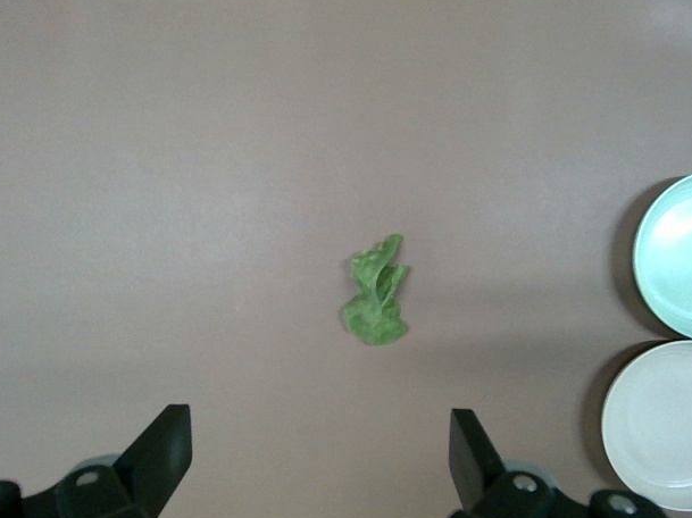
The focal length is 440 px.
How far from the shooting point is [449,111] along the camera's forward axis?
1.699 feet

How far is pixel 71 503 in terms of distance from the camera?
0.098 m

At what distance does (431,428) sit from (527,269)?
0.222 metres

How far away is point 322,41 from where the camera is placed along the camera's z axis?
0.517 metres

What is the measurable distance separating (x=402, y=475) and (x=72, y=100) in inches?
23.36

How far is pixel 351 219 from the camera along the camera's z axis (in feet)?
1.706

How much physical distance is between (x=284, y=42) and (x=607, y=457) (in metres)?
0.627

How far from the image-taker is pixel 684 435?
0.513 metres

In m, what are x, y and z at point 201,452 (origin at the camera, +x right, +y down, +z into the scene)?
(-0.173, 0.232, 0.524)

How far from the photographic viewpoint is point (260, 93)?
51.8 centimetres

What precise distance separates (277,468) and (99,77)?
509 mm

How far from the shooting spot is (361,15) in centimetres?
51.7

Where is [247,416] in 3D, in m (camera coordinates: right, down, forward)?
(-0.118, 0.188, 0.523)

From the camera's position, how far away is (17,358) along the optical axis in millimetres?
522

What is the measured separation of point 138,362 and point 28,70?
1.202 feet

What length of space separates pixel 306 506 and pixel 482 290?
1.097ft

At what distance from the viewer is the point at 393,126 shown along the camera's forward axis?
518 millimetres

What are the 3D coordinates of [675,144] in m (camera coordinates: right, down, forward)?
(0.392, -0.136, 0.518)
